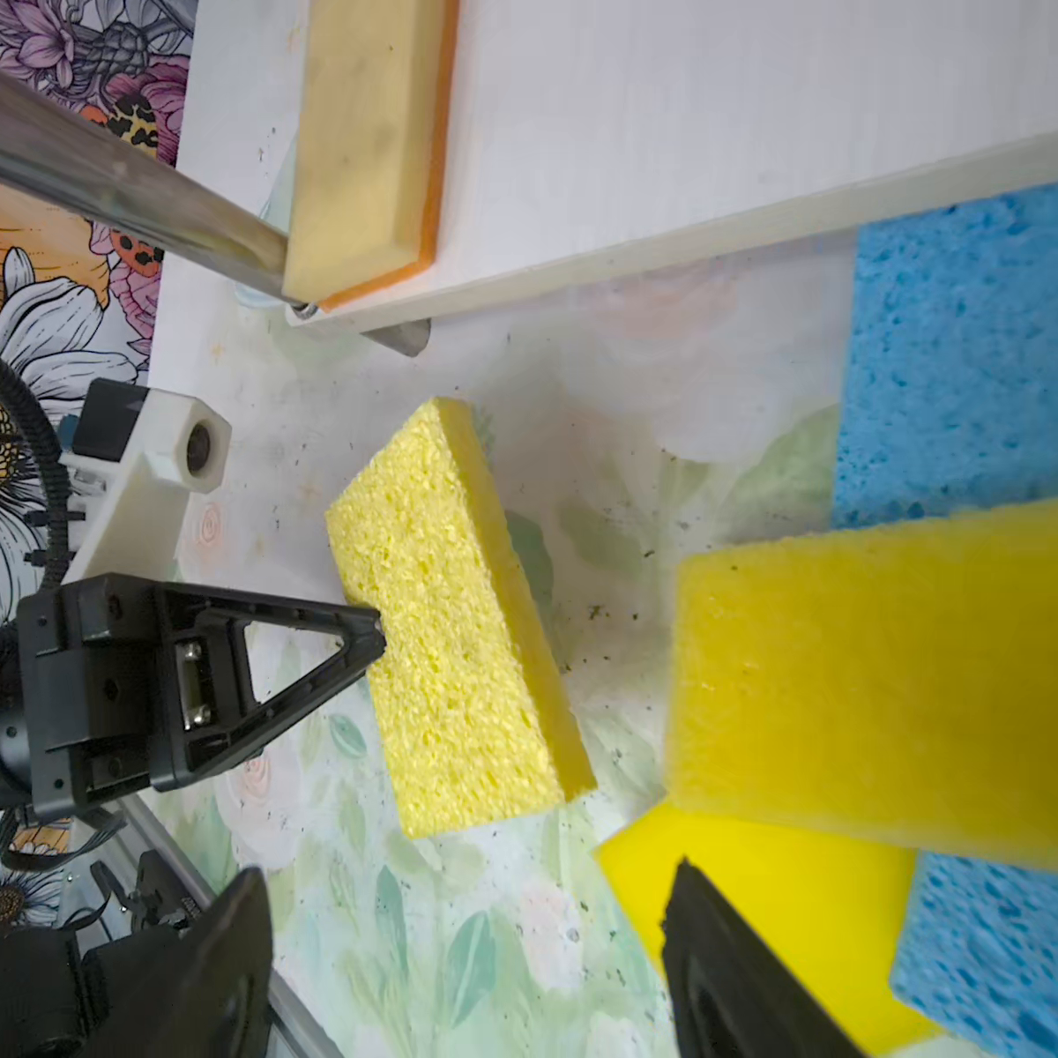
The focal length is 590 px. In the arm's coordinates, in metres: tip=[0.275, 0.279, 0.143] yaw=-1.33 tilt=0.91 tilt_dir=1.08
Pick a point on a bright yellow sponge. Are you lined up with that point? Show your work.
Bright yellow sponge: at (1009, 688)
Spot straight below the gripper: (693, 782)
Offset right in the image ≈ 0.064 m
Offset up in the image ≈ 0.030 m
Image right, in the arm's axes = (cos(yaw), sin(yaw)) = (cos(-1.33), sin(-1.33)) = (0.238, -0.971)
Image up, in the arm's axes = (-sin(yaw), cos(yaw)) = (0.971, 0.238)
Move = offset right × image right + offset up × image up = 0.064 × (0.238, -0.971) + 0.030 × (0.971, 0.238) = (0.044, -0.055) m
Goal = tip + move = (0.275, 0.279) + (0.044, -0.055) = (0.319, 0.224) m
Length of the move = √(0.044² + (-0.055)²) = 0.070 m
Lined up (within 0.02 m)? 0.070 ≥ 0.02, so no
